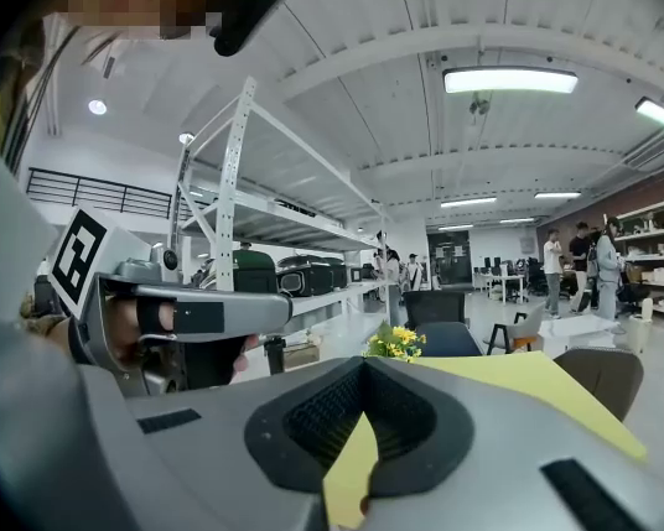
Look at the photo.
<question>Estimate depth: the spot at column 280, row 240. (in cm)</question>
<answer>roughly 154.3 centimetres</answer>
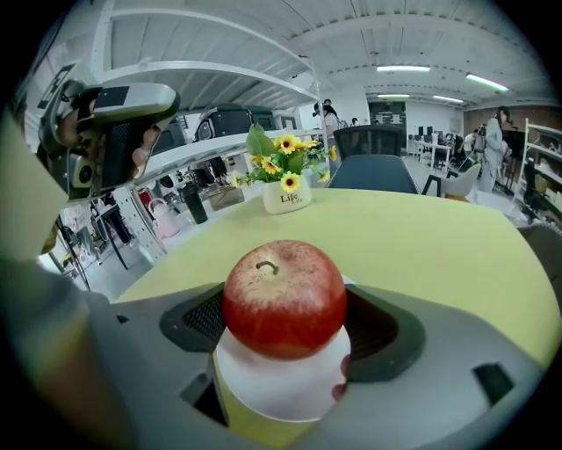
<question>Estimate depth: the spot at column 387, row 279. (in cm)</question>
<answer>roughly 12.8 centimetres</answer>
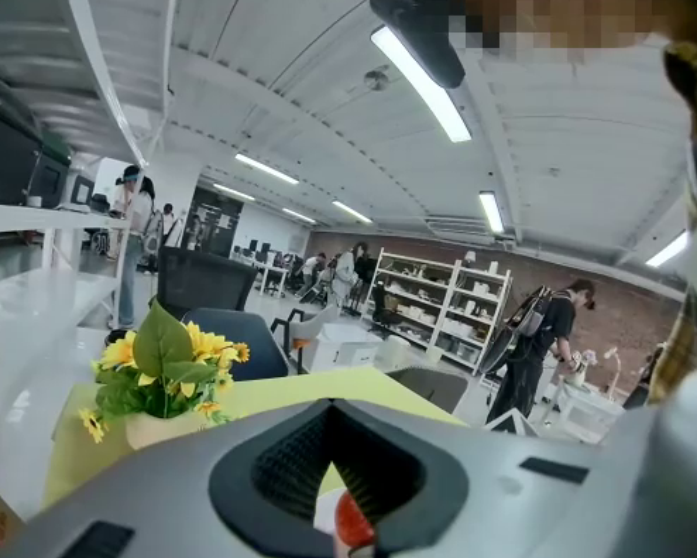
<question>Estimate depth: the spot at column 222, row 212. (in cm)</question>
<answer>roughly 466.2 centimetres</answer>
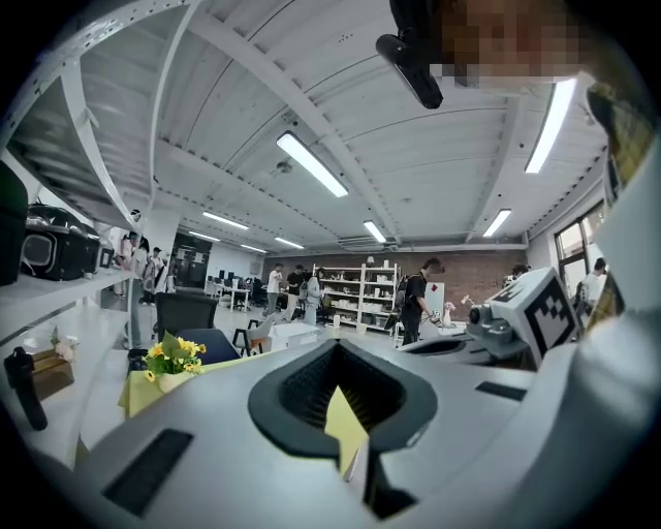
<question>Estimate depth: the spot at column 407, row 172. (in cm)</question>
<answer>roughly 203.0 centimetres</answer>
